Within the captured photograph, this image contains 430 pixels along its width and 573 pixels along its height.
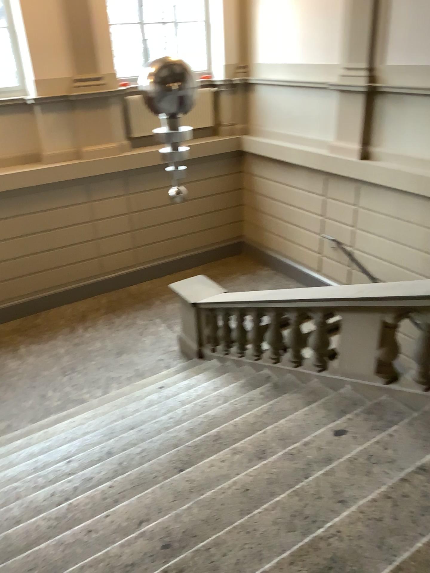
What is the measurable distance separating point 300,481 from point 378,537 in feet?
1.89

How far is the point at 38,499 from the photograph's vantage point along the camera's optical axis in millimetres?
3166

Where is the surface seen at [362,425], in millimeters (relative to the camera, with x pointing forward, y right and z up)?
(3000, 937, -914)

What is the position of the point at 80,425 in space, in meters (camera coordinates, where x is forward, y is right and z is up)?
(4.44, -1.24, -1.35)

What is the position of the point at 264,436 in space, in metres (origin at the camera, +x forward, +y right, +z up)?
(3.22, 0.34, -1.06)

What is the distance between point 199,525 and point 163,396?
2280mm

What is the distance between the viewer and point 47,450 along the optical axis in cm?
401

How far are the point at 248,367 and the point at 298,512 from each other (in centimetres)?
257

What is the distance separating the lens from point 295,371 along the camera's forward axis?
13.9ft

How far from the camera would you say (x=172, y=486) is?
290 cm

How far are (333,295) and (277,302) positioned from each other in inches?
22.6

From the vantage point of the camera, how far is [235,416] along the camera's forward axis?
3.70m

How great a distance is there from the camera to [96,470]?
11.1 feet

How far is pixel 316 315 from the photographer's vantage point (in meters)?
3.92

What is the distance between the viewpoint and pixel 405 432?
2789 millimetres

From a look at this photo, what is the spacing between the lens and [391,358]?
3.27 m

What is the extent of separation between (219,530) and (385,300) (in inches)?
68.0
